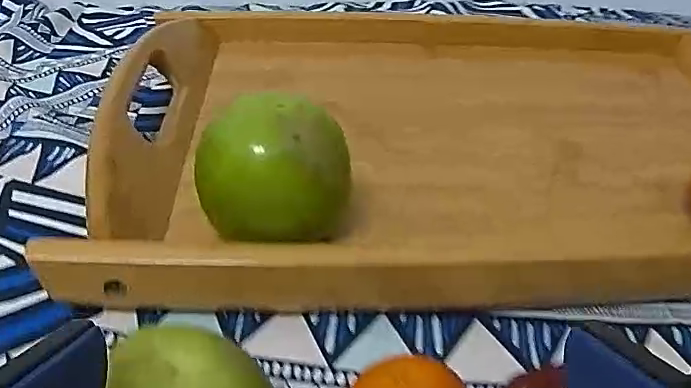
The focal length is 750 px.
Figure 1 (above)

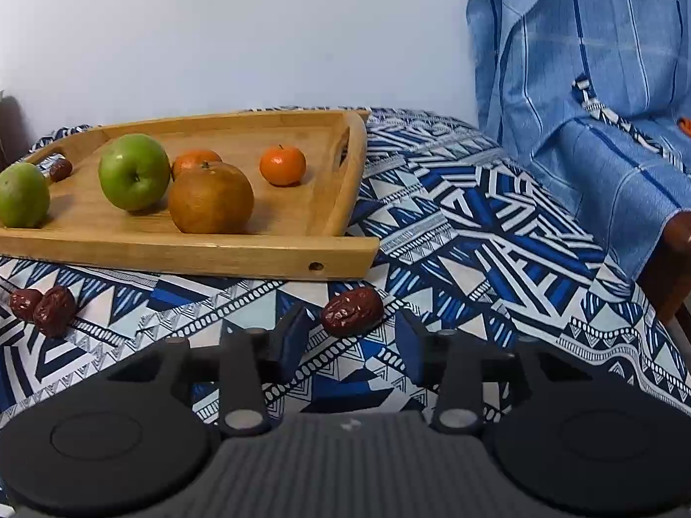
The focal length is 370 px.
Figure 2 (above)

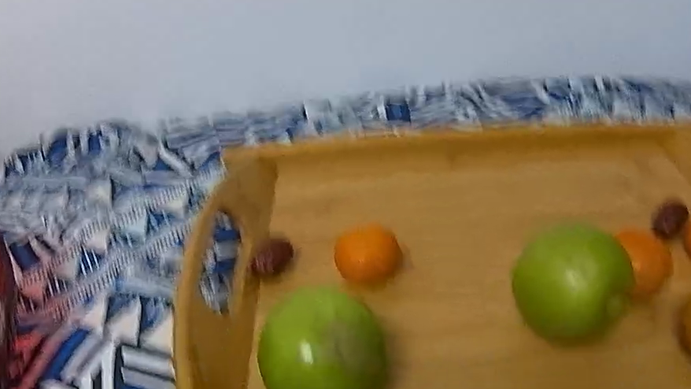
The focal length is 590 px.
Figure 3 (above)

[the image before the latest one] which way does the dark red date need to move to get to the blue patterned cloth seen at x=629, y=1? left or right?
Right.
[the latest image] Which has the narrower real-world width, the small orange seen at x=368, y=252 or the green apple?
The small orange.
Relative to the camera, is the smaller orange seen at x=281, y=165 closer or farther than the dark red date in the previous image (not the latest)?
Farther.
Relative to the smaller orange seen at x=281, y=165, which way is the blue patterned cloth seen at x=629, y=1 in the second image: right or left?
Right.
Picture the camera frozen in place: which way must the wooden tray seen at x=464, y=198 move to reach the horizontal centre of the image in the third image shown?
Left.
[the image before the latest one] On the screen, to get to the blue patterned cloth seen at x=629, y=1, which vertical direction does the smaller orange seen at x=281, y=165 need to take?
Up.
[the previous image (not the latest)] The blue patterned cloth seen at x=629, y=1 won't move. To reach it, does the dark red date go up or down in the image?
Up.
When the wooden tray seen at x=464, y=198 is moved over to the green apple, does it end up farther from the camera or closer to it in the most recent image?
Closer.
